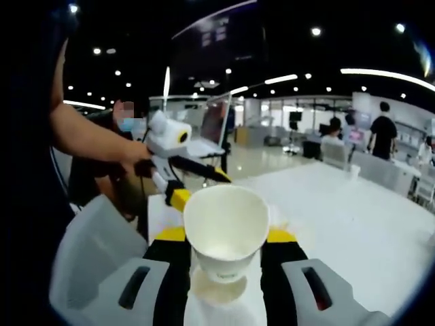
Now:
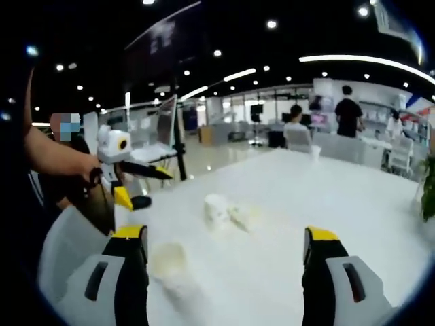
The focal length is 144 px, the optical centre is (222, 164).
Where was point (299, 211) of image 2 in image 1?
[336, 231]
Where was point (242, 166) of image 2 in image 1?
[283, 174]
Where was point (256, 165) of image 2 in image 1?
[297, 176]
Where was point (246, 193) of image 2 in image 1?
[288, 204]
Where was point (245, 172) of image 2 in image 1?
[286, 182]
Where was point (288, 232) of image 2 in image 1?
[325, 251]
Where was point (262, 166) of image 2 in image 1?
[302, 178]
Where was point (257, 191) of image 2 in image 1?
[299, 204]
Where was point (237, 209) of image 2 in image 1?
[285, 222]
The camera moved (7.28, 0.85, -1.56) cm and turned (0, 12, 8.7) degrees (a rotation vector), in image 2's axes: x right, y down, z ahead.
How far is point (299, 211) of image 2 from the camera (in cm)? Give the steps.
Match in image 1: (336, 231)
Lens distortion: too large to triangulate
Estimated depth ≈ 41.6 cm
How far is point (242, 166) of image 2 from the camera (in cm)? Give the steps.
Match in image 1: (283, 174)
Lens distortion: too large to triangulate
Estimated depth ≈ 88.8 cm
